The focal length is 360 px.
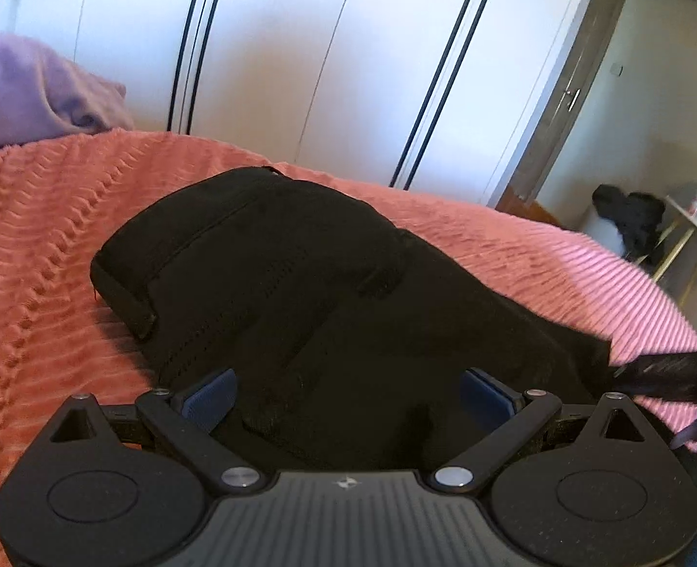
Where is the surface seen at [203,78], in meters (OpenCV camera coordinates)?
(-0.465, -0.657, 0.964)

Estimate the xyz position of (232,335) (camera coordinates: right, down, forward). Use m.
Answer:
(-0.056, 0.025, 0.168)

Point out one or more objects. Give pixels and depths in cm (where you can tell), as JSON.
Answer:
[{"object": "purple pillow", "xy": [18, 87]}, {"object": "pink ribbed bedspread", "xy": [37, 267], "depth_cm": 18.8}, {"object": "black pants", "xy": [294, 286]}]

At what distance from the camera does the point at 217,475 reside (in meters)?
0.06

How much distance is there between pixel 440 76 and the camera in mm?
1117

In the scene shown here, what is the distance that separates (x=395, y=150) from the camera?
1.29 meters

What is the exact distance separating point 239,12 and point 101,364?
1124 mm

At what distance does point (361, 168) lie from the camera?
1306mm

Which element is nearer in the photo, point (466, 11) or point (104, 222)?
point (104, 222)

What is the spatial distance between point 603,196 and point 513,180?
4.156 ft

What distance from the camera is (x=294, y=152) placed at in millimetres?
1210

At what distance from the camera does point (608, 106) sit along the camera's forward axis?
189.3 centimetres

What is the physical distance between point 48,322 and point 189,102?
1085 millimetres

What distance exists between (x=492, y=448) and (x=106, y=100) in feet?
1.87

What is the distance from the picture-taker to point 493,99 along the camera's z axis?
120.9 cm

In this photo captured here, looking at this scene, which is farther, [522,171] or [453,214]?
[522,171]

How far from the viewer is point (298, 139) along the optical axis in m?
1.19

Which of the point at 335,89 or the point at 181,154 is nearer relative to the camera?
the point at 181,154
